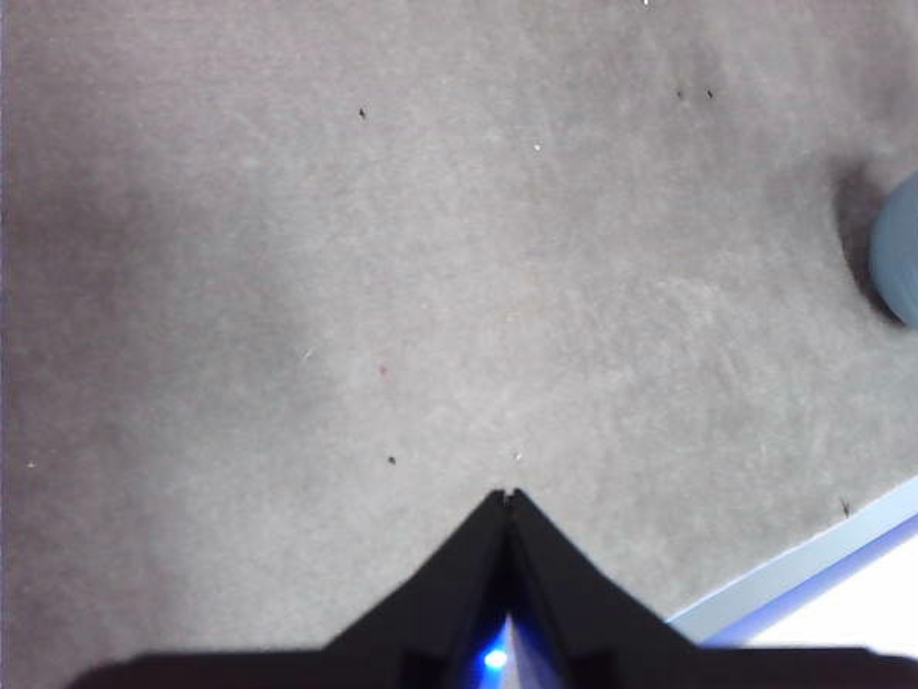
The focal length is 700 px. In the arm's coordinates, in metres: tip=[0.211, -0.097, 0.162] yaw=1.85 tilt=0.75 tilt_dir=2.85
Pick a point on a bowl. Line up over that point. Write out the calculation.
Bowl: pixel (917, 264)
Where the gripper would land: (318, 551)
Gap right in the picture ≈ 0.319 m
Gap up in the picture ≈ 0.157 m
Picture right, in the arm's axes = (cos(yaw), sin(yaw)) = (cos(1.85), sin(1.85)) = (-0.276, 0.961)
Picture up, in the arm's axes = (-sin(yaw), cos(yaw)) = (-0.961, -0.276)
Move = gap right × picture right + gap up × picture up = 0.319 × (-0.276, 0.961) + 0.157 × (-0.961, -0.276) = (-0.239, 0.263) m
New position = tip + move = (0.211, -0.097) + (-0.239, 0.263) = (-0.028, 0.166) m
Length of the move = √((-0.239)² + 0.263²) = 0.355 m
Lined up to begin with (within 0.02 m)? 0.355 ≥ 0.02, so no
